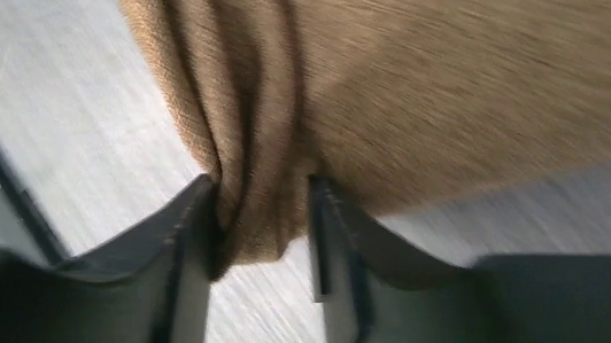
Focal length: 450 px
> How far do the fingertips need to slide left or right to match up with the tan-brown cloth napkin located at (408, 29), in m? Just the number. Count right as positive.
+0.037
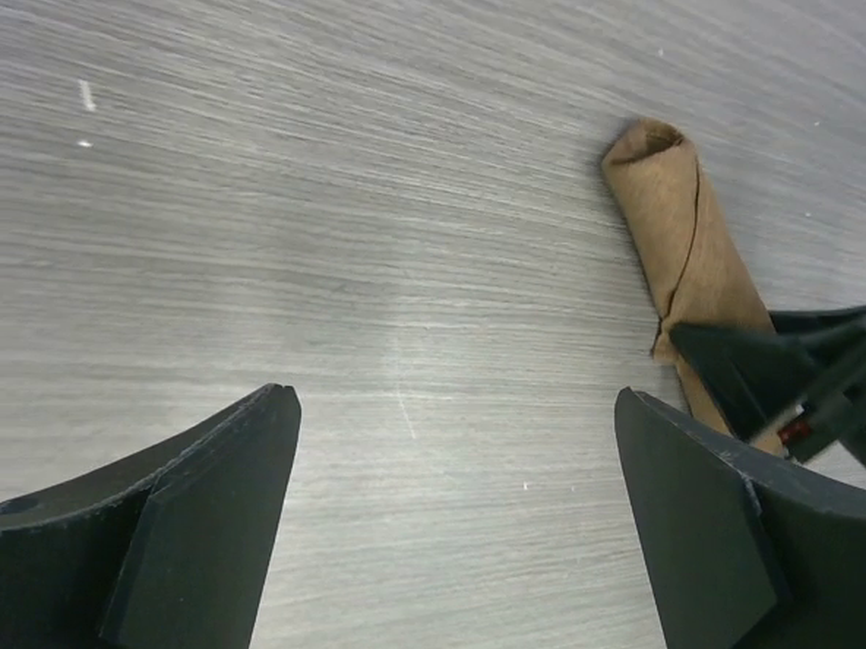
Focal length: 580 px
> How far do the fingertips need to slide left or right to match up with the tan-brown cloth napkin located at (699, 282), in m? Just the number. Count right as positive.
+0.135
